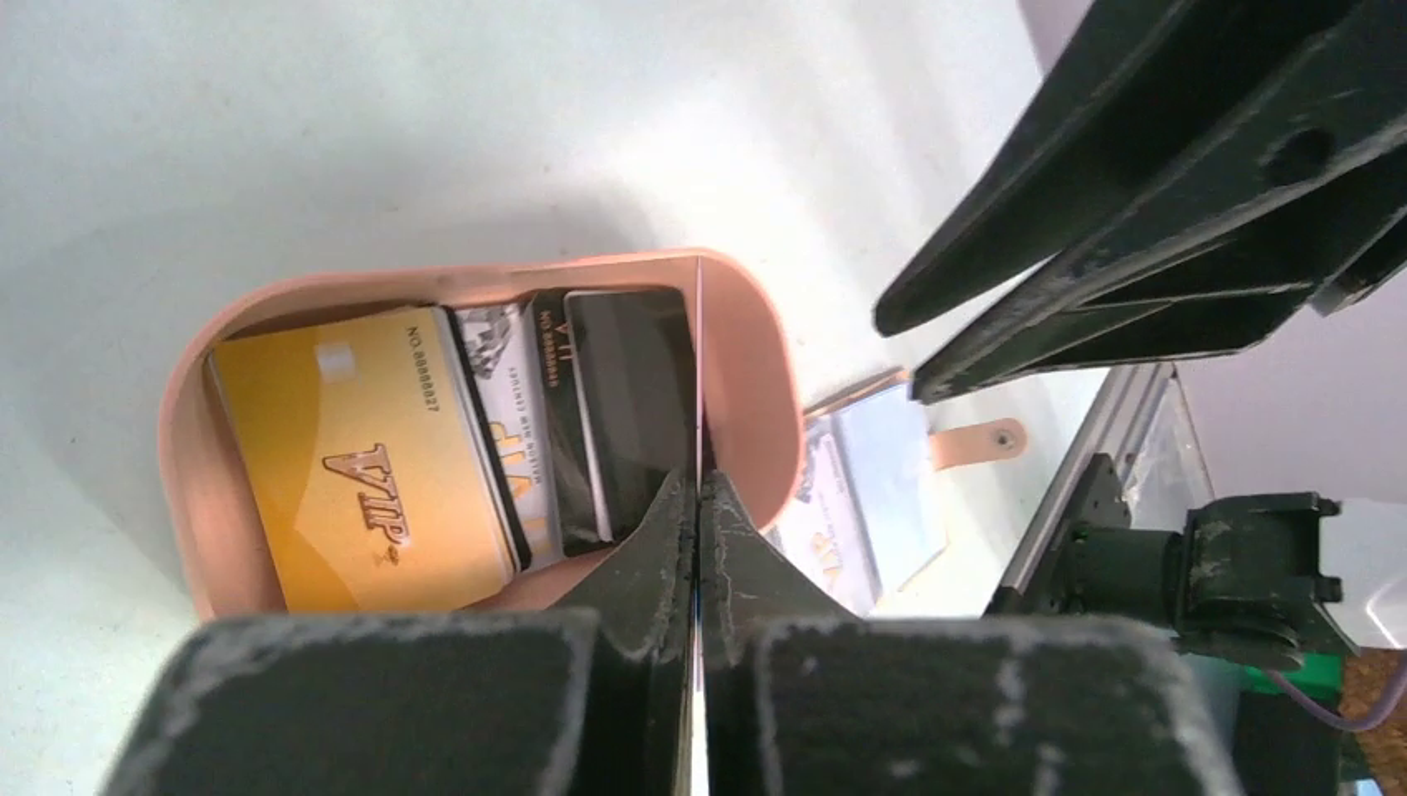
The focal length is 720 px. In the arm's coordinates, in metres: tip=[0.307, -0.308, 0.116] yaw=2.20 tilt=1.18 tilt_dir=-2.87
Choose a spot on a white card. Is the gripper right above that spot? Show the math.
White card: at (498, 415)
Spot straight below the gripper: (507, 496)
Offset right in the picture: about -0.002 m
Offset up in the picture: about 0.025 m
Picture right, in the arm's axes = (cos(yaw), sin(yaw)) = (cos(2.20), sin(2.20)) = (-0.589, 0.808)
Picture up, in the arm's axes = (-sin(yaw), cos(yaw)) = (-0.808, -0.589)
Move = offset right * picture right + offset up * picture up = -0.002 * (-0.589, 0.808) + 0.025 * (-0.808, -0.589) = (-0.019, -0.016) m
New position = tip + move = (0.307, -0.308) + (-0.019, -0.016) = (0.288, -0.324) m
Distance to move = sqrt((-0.019)^2 + (-0.016)^2) = 0.025 m
Lined up (within 0.02 m)? 0.025 >= 0.02, so no
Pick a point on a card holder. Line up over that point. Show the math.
Card holder: at (978, 443)
Spot straight below the gripper: (507, 496)
Offset right in the picture: about 0.263 m
Offset up in the picture: about 0.031 m
Picture right, in the arm's axes = (cos(yaw), sin(yaw)) = (cos(2.20), sin(2.20)) = (-0.589, 0.808)
Picture up, in the arm's axes = (-sin(yaw), cos(yaw)) = (-0.808, -0.589)
Move = offset right * picture right + offset up * picture up = 0.263 * (-0.589, 0.808) + 0.031 * (-0.808, -0.589) = (-0.180, 0.194) m
New position = tip + move = (0.307, -0.308) + (-0.180, 0.194) = (0.127, -0.114) m
Distance to move = sqrt((-0.180)^2 + 0.194^2) = 0.265 m
Lined up to begin with (within 0.02 m)? 0.265 >= 0.02, so no
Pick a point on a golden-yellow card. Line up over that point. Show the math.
Golden-yellow card: at (357, 456)
Spot straight below the gripper: (507, 496)
Offset right in the picture: about -0.044 m
Offset up in the picture: about 0.009 m
Picture right, in the arm's axes = (cos(yaw), sin(yaw)) = (cos(2.20), sin(2.20)) = (-0.589, 0.808)
Picture up, in the arm's axes = (-sin(yaw), cos(yaw)) = (-0.808, -0.589)
Move = offset right * picture right + offset up * picture up = -0.044 * (-0.589, 0.808) + 0.009 * (-0.808, -0.589) = (0.019, -0.041) m
New position = tip + move = (0.307, -0.308) + (0.019, -0.041) = (0.326, -0.349) m
Distance to move = sqrt(0.019^2 + (-0.041)^2) = 0.045 m
Lined up to begin with (within 0.02 m)? 0.045 >= 0.02, so no
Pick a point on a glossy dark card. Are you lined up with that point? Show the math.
Glossy dark card: at (632, 398)
Spot straight below the gripper: (507, 496)
Offset right in the picture: about 0.045 m
Offset up in the picture: about 0.034 m
Picture right, in the arm's axes = (cos(yaw), sin(yaw)) = (cos(2.20), sin(2.20)) = (-0.589, 0.808)
Picture up, in the arm's axes = (-sin(yaw), cos(yaw)) = (-0.808, -0.589)
Move = offset right * picture right + offset up * picture up = 0.045 * (-0.589, 0.808) + 0.034 * (-0.808, -0.589) = (-0.054, 0.016) m
New position = tip + move = (0.307, -0.308) + (-0.054, 0.016) = (0.253, -0.292) m
Distance to move = sqrt((-0.054)^2 + 0.016^2) = 0.056 m
Lined up (within 0.02 m)? 0.056 >= 0.02, so no
